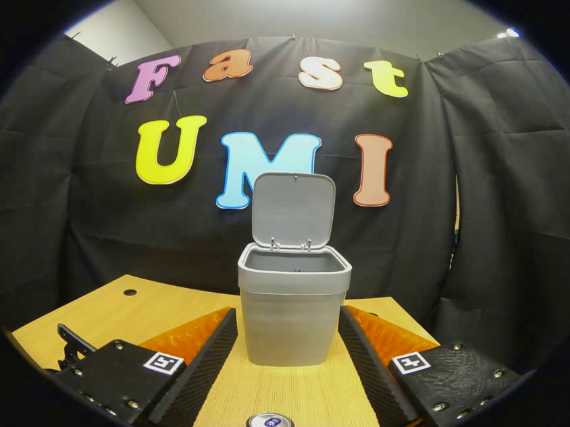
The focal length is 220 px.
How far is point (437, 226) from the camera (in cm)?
69.7
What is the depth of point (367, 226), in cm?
75.8
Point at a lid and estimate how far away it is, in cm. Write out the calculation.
Location: (294, 195)
Edges: (251, 208), (333, 212)
Apparent size = √((333 - 251)² + (212 - 208)²) = 82 px
Actual size ≈ 19.1 cm
Depth = focal length × actual size / apparent size = 220 × 19.1 / 82 = 51.2 cm
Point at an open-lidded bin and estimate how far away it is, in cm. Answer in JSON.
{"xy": [275, 281], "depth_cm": 31.8}
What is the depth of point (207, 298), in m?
0.689
